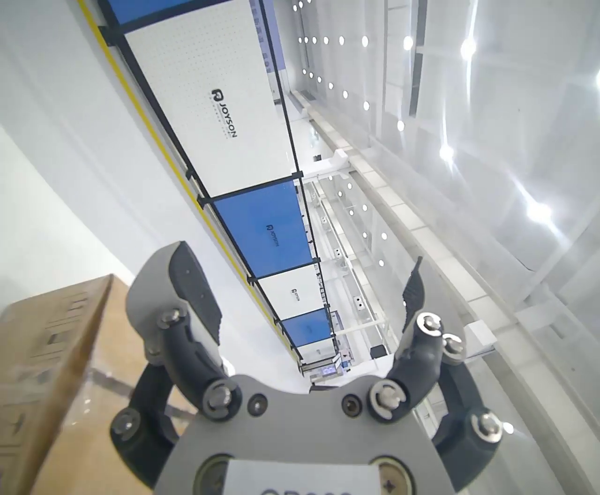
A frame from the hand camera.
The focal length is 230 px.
Is the point at (x=260, y=220) set back farther from the camera than the point at (x=486, y=71)? Return a boolean.
false
Is the point at (x=219, y=231) set back farther from the camera than the point at (x=440, y=71)? Return a boolean.
false
Is the point at (x=253, y=358) set back farther from the camera than the point at (x=119, y=193)? Return a boolean.
true
Depth of the point at (x=416, y=64) from the viewer?
~4.72 meters
Please estimate how far the point at (x=416, y=64) lies from the point at (x=486, y=71).
~1.69 meters
